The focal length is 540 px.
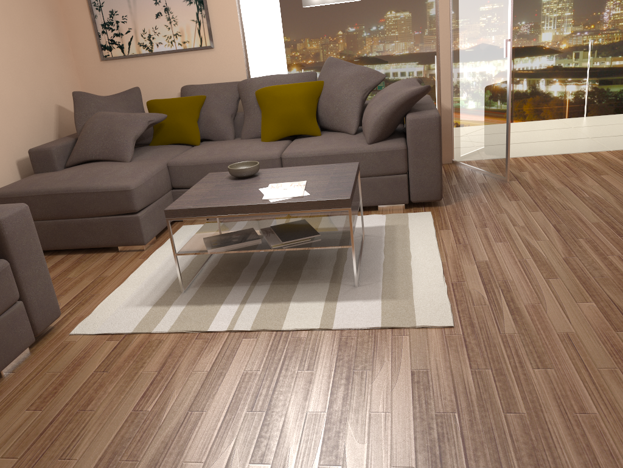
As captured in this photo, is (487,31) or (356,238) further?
(487,31)

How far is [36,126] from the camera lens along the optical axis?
520cm

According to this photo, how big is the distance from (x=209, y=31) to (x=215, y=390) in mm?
4203

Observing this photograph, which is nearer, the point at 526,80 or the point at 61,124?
the point at 61,124

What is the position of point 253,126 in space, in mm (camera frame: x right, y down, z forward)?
(-551, -1018, 5113)

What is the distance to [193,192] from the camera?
3.50 metres

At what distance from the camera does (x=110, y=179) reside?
415 centimetres

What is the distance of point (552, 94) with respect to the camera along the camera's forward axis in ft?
28.8

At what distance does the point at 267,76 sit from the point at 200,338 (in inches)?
123

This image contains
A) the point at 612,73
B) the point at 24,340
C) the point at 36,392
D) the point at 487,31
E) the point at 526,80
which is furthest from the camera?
the point at 526,80

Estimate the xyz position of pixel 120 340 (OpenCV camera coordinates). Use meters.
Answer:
(-1.04, 0.58, 2.93)

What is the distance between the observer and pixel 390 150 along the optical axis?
4276 millimetres

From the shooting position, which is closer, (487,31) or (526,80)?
(487,31)

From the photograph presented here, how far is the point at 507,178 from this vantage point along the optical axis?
4847 millimetres

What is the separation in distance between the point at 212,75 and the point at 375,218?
102 inches

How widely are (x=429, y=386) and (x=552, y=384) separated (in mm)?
492

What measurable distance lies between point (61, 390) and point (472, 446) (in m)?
1.86

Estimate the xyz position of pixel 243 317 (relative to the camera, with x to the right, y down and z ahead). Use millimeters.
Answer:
(-378, 462, 3003)

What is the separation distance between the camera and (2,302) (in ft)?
8.78

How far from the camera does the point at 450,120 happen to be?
18.2ft

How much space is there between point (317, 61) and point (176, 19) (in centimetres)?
151

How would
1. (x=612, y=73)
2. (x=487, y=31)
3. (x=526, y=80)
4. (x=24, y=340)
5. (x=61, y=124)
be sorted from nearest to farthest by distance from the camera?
(x=24, y=340) → (x=487, y=31) → (x=61, y=124) → (x=612, y=73) → (x=526, y=80)

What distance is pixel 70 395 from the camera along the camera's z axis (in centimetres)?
250
